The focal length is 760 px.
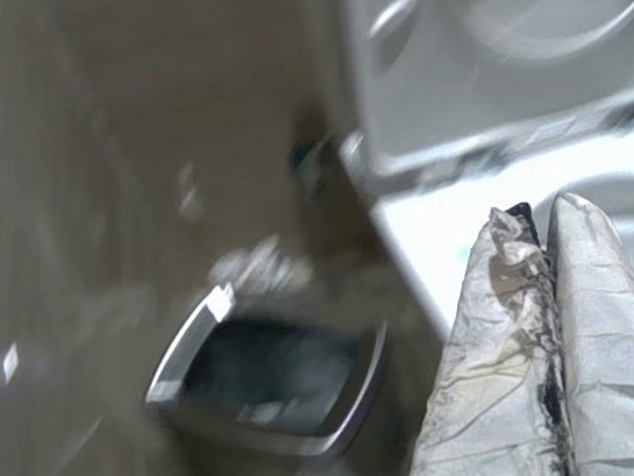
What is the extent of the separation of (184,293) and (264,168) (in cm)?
24.9

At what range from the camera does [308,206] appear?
4.063ft

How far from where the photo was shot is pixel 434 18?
644 millimetres

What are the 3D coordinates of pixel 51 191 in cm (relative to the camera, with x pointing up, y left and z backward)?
(4.4, 25.1, -80.0)

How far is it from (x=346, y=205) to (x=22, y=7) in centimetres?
54.6

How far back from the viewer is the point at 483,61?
0.67 m

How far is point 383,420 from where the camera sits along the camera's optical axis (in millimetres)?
821

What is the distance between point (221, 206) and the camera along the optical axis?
3.974 feet

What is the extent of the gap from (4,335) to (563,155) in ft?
1.69

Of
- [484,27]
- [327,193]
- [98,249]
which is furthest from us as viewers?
[327,193]

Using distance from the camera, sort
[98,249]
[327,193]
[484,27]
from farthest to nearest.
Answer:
[327,193], [98,249], [484,27]

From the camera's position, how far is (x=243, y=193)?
120.0 centimetres

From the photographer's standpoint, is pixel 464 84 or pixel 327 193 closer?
pixel 464 84

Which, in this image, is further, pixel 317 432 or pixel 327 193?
pixel 327 193

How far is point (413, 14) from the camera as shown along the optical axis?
2.092ft

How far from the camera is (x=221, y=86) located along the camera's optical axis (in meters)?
1.07

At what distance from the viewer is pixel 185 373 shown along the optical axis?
2.741ft

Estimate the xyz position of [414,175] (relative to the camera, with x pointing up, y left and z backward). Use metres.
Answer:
(0.061, -0.096, -0.735)

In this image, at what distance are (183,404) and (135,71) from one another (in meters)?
0.46

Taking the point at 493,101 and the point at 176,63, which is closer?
the point at 493,101

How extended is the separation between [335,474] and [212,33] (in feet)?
1.89

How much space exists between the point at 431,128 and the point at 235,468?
405 millimetres

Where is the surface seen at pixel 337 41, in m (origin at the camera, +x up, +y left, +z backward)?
(0.177, -0.022, -0.697)
